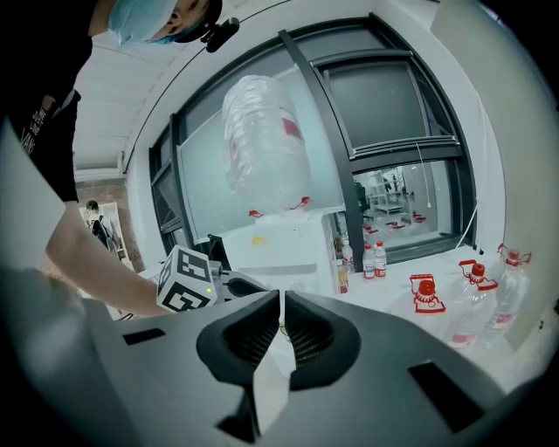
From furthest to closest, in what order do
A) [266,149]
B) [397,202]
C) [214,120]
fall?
[214,120]
[397,202]
[266,149]

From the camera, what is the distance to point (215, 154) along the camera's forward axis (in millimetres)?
1193

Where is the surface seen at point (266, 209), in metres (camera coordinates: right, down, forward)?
(-0.044, -0.037, 0.397)

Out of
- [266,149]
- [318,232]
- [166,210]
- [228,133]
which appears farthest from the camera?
[166,210]

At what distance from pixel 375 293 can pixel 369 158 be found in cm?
79.0

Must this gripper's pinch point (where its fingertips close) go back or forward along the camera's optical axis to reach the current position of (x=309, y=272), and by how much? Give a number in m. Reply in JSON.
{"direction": "forward", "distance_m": 0.222}

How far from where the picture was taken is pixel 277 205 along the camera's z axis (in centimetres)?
37.5

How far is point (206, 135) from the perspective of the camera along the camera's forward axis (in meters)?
1.22

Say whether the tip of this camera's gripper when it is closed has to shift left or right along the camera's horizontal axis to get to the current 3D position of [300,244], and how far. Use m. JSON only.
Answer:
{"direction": "right", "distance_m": 0.052}

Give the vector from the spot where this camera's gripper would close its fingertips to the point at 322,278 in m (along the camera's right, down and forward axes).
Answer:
(0.107, 0.084, 0.190)

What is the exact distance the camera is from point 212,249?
107.7 centimetres

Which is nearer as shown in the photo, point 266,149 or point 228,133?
point 266,149

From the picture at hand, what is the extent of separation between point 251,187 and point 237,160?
0.10 metres

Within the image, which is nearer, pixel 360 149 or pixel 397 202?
pixel 360 149

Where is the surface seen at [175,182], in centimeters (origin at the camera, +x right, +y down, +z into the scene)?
(-137.9, -51.5, 141.8)

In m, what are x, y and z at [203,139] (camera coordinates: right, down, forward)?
(-0.889, -0.954, 1.238)

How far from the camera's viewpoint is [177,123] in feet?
4.65

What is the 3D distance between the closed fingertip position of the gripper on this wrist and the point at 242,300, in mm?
32

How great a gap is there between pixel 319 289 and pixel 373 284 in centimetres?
54.7

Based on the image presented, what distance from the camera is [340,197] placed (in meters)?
0.84

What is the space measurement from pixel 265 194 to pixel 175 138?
7.052 ft

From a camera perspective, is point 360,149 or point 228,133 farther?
point 360,149

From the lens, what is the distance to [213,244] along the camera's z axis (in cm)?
108.7

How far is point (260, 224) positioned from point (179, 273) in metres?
0.23

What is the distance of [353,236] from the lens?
78.1 cm

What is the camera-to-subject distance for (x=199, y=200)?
1.39 metres

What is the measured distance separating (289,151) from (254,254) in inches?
11.96
